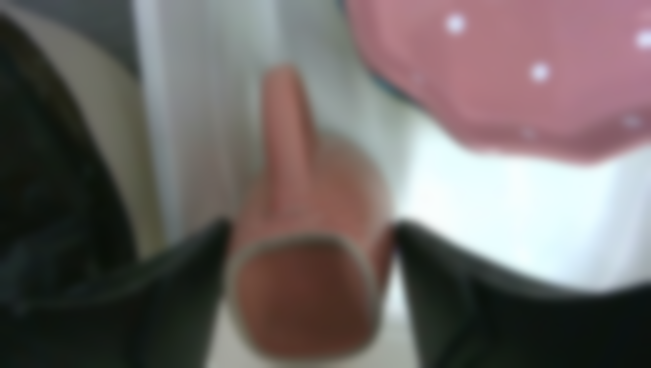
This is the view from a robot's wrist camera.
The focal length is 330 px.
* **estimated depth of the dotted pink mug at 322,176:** 12 centimetres
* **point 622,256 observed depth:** 20 centimetres
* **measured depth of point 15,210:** 8 centimetres
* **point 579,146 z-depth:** 14 centimetres
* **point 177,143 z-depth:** 14 centimetres
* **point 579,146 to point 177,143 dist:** 17 centimetres
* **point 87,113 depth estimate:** 12 centimetres
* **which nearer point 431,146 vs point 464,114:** point 464,114
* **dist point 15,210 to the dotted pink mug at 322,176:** 8 centimetres
